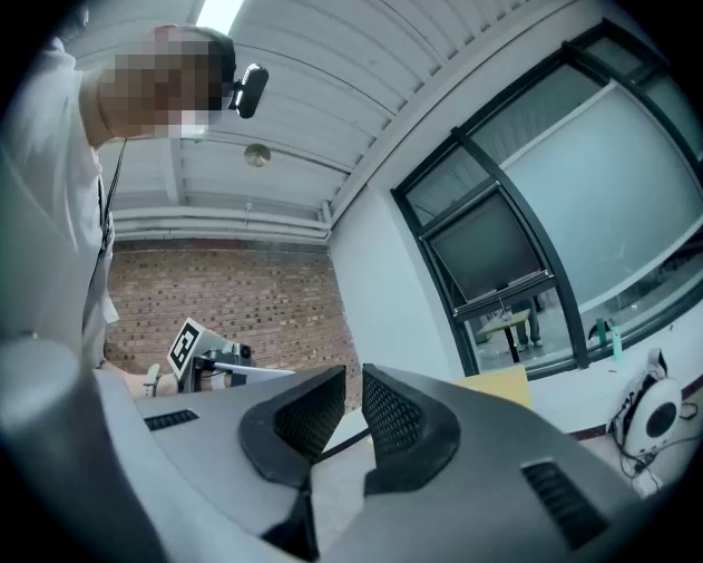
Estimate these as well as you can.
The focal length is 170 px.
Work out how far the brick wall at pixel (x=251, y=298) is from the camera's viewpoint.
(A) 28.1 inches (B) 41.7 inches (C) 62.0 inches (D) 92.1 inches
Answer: (C) 62.0 inches
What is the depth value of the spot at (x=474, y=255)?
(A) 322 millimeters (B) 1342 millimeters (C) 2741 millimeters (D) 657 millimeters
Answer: (B) 1342 millimeters
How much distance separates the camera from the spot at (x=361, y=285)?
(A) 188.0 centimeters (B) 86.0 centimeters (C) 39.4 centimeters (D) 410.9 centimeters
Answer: (A) 188.0 centimeters
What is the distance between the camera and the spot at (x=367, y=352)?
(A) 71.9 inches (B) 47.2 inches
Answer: (A) 71.9 inches
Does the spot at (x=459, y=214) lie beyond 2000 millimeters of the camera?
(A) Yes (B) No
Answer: (B) No
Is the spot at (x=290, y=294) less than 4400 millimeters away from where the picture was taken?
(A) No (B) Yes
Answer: (B) Yes
